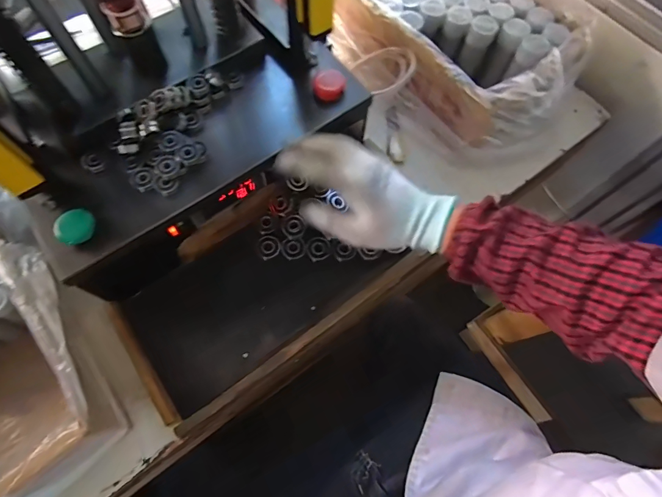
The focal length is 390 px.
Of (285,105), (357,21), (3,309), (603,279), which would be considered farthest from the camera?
(357,21)

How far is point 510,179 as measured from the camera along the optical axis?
0.633 metres

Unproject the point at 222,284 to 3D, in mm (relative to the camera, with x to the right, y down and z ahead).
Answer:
(-147, 48, 521)

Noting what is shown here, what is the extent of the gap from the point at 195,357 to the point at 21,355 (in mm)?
194

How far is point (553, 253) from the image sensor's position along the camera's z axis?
1.174ft

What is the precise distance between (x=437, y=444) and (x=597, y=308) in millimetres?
233

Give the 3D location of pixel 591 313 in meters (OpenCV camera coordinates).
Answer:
(0.224, 0.056, 0.344)

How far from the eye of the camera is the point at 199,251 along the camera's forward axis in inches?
19.96

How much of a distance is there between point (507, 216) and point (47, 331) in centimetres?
45.9

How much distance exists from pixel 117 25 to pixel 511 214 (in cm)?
42.9

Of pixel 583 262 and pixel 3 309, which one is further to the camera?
pixel 3 309

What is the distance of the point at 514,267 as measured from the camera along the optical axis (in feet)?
1.188

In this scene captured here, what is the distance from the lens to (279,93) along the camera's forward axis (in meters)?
0.503

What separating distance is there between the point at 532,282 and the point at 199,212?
366 mm

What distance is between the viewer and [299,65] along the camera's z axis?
48.1cm

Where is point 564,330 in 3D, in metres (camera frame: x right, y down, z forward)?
(0.212, 0.075, 0.362)

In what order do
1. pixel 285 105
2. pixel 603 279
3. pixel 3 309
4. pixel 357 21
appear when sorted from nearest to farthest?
1. pixel 603 279
2. pixel 3 309
3. pixel 285 105
4. pixel 357 21

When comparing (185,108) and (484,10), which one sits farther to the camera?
(484,10)

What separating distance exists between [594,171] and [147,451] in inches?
32.41

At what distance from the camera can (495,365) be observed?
3.535 feet

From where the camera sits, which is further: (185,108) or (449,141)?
(449,141)

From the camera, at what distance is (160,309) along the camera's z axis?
474 mm

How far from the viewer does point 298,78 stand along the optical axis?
0.493 m
